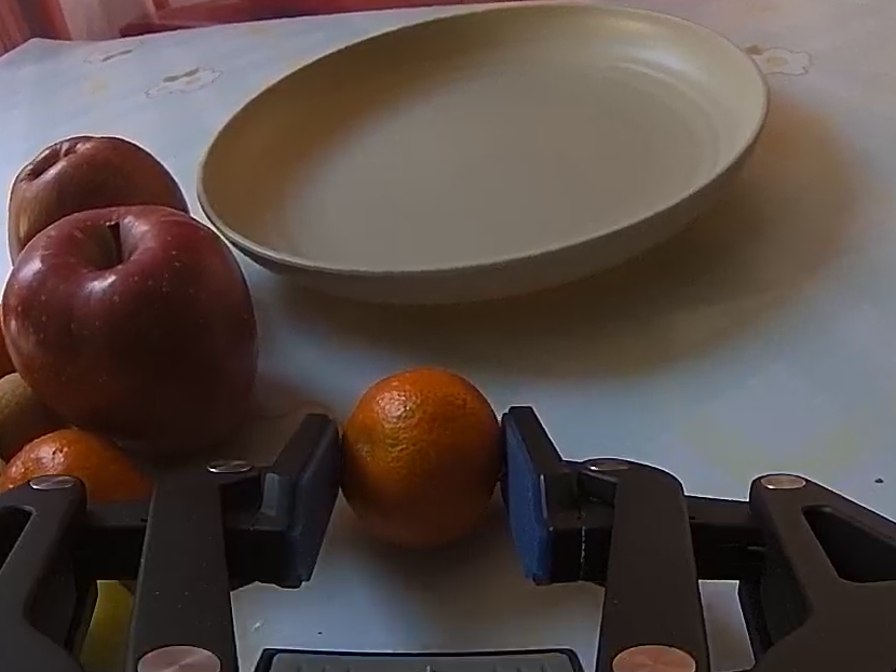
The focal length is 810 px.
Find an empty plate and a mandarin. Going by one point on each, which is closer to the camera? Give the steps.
Empty plate: pixel (716, 92), depth ≈ 26.6 cm
Mandarin: pixel (421, 454), depth ≈ 12.9 cm
Comparison: 12.9 < 26.6
Answer: mandarin
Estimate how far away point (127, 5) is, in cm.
71.2
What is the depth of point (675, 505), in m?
0.086
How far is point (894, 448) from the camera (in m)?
0.151
